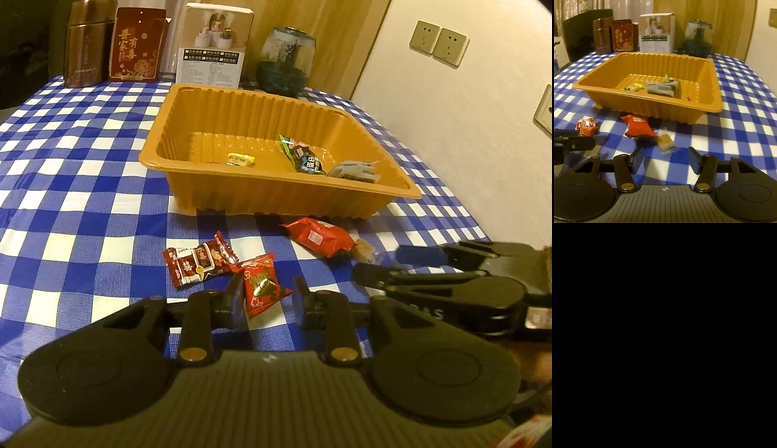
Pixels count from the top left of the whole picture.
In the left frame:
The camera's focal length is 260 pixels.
The image puts the grey packet located at (x=356, y=170) at a depth of 21.4 cm.
The range from the camera to the brown canister located at (x=85, y=52) is 32.8 cm.
Between the brown canister located at (x=85, y=52) and pixel (x=335, y=220), the distance is 55.1 cm.
Relative to the camera, the white carton located at (x=214, y=45) sits at a depth of 40.8 cm.
